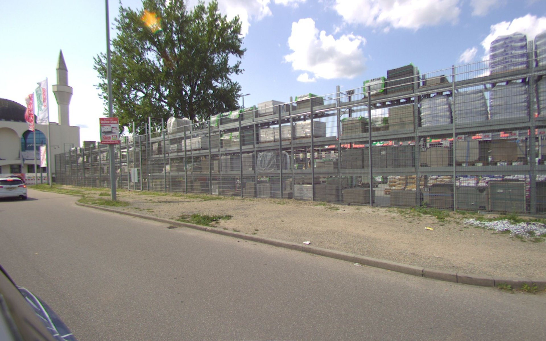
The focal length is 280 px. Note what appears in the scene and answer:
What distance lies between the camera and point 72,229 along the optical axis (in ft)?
26.2

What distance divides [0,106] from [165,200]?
213ft

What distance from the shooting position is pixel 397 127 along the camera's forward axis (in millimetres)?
9677

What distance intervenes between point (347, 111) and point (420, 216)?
594 cm

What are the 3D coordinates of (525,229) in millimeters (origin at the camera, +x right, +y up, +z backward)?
(4951, -1130, -5471)

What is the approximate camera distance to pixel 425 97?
32.1ft

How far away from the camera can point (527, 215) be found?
660 cm

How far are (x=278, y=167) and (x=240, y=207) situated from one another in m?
2.78

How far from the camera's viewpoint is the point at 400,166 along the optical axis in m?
9.37

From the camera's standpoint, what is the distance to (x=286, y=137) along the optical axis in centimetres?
1293

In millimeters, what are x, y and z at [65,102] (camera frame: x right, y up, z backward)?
(-43896, 14143, -61229)

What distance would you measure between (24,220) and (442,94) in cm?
1441

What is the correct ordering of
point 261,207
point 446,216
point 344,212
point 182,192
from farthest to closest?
point 182,192, point 261,207, point 344,212, point 446,216

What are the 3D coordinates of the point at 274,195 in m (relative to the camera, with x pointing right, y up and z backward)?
(0.27, -1.13, -12.93)

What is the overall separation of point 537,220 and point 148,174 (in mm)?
20411

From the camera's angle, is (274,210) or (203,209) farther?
(203,209)

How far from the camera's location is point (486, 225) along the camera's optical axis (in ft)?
19.6

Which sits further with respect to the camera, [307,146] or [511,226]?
[307,146]

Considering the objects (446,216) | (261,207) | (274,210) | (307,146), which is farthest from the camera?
(307,146)

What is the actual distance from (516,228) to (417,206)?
240 cm

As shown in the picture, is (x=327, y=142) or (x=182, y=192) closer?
(x=327, y=142)

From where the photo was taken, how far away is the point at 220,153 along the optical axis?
599 inches

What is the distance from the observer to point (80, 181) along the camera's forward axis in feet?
103
